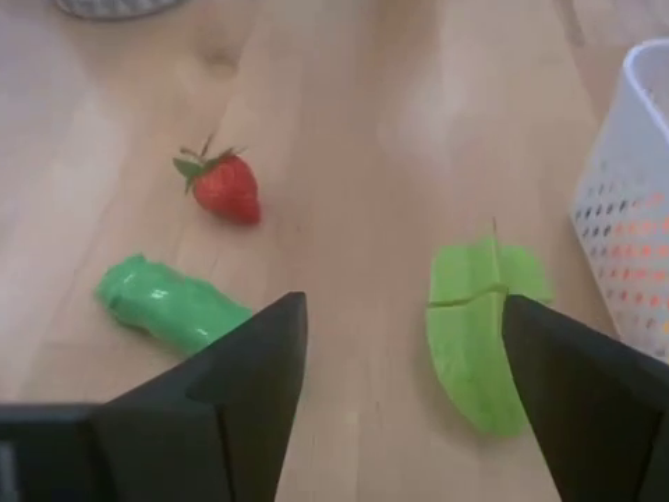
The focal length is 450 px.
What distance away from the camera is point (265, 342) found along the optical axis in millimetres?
78

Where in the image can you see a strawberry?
(227, 184)

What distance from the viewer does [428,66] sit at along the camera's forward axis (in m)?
0.311

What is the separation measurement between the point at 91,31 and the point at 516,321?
0.383 m

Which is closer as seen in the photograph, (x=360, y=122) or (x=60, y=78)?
(x=360, y=122)

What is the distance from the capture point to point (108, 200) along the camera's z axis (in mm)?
253

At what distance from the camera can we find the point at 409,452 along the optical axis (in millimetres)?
175

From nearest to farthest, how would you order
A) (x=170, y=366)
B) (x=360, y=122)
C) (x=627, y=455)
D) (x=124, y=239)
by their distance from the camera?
(x=627, y=455)
(x=170, y=366)
(x=124, y=239)
(x=360, y=122)

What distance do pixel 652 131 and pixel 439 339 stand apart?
0.110 m

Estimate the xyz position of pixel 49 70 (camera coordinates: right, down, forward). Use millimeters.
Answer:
(-197, -125, 323)

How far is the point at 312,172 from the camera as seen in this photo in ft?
0.849

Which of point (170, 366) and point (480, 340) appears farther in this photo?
point (170, 366)

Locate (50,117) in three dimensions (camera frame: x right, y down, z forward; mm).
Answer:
(-179, -84, 294)

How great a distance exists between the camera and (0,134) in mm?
287

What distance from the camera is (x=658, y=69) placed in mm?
175

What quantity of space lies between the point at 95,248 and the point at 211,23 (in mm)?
210

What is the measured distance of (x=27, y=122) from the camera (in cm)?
29.3

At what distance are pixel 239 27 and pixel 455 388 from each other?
309 millimetres
